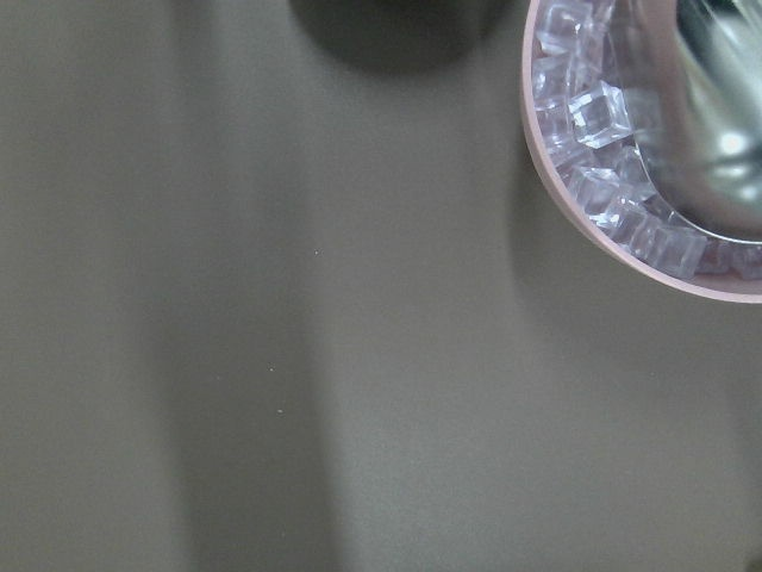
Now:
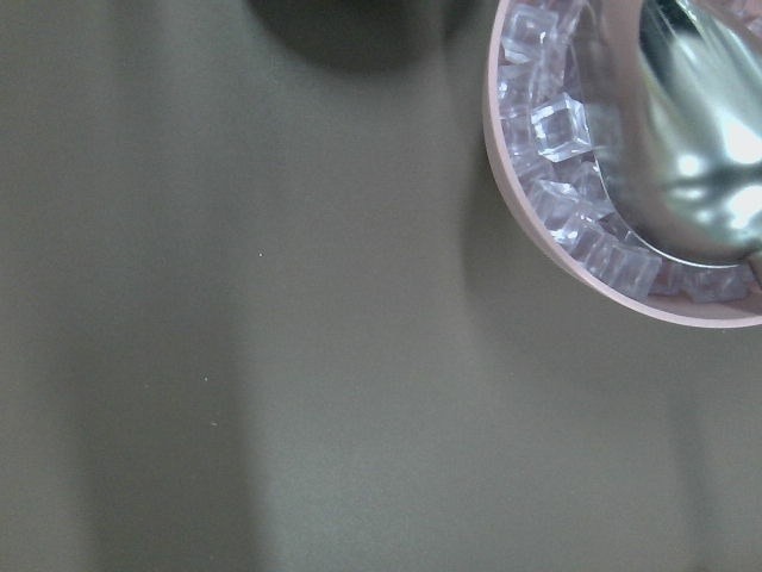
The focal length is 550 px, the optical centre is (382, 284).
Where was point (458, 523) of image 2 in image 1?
[516, 503]
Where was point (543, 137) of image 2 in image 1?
[583, 125]
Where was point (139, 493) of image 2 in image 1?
[217, 476]
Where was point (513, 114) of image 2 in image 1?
[552, 105]
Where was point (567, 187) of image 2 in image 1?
[608, 172]
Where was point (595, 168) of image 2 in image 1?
[636, 152]
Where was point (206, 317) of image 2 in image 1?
[270, 313]
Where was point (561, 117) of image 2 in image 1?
[599, 104]
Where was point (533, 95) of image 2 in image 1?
[571, 85]
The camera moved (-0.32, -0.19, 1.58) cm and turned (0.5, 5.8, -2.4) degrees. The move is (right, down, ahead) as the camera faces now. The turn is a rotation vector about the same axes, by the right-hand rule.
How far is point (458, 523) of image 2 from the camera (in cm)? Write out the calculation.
In image 1: (516, 503)
Lens distortion: small
With the camera's turn undone = (516, 503) rotated by (-0.5, -5.8, 2.4) degrees = (449, 509)
Disparity in y = 509 − 523 = -14 px
Pixels from centre = 509 − 284 = 225 px
Depth = (focal length × move down − pixels from centre × move ahead) / disparity = (550 × (-0.19) − 225 × 1.58) / (-14) = (-104.5 − 355.5) / (-14) = -460 / (-14) = 32.9 cm
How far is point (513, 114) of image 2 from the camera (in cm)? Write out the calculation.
In image 1: (552, 105)
Lens distortion: small
With the camera's turn undone = (552, 105) rotated by (-0.5, -5.8, 2.4) degrees = (499, 121)
Disparity in x = 499 − 513 = -14 px
Pixels from centre = 499 − 382 = 117 px
Depth = (focal length × move right − pixels from centre × move ahead) / disparity = (550 × (-0.32) − 117 × 1.58) / (-14) = (-176 − 184.86) / (-14) = -360.86 / (-14) = 25.8 cm
